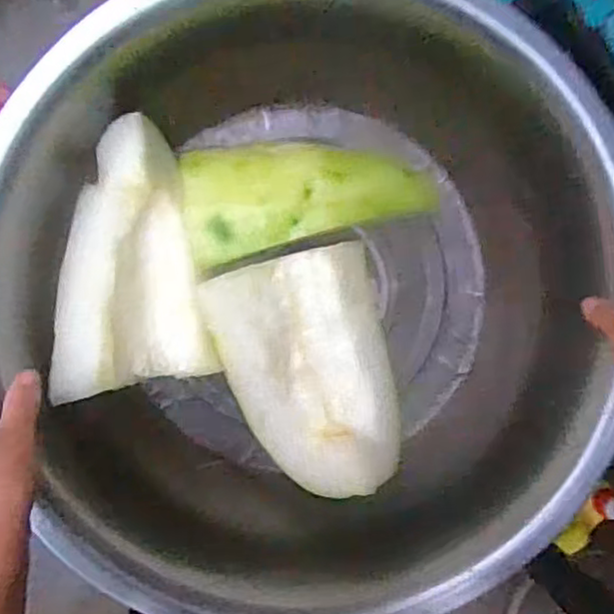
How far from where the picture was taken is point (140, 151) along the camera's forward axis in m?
0.50

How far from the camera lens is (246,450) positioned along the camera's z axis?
0.60 meters

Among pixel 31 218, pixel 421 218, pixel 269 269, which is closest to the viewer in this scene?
pixel 31 218

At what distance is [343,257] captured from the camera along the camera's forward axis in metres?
0.55

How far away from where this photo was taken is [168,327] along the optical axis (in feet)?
1.73

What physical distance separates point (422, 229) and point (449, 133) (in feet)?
0.29

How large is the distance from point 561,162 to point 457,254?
123mm

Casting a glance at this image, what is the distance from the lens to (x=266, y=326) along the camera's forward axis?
53.4 cm

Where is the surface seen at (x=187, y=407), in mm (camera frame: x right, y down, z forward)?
(-110, 92, 596)

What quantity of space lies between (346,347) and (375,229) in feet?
0.38

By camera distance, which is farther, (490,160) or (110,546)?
(490,160)

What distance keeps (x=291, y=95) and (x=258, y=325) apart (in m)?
0.23

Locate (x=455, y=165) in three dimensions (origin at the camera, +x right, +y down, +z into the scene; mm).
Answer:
(135, -129, 583)

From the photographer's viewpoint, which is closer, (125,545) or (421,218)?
(125,545)

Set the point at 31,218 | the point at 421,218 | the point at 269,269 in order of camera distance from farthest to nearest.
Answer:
the point at 421,218, the point at 269,269, the point at 31,218

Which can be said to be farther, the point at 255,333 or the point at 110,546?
the point at 255,333

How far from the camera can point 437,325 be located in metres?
0.62

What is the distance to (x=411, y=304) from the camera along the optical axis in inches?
24.06

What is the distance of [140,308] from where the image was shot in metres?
0.52

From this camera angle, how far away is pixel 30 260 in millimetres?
479

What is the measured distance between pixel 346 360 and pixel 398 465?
4.20 inches

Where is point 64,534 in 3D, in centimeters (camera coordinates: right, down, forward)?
(-17.0, 15.9, 45.9)

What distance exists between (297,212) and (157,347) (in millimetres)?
158
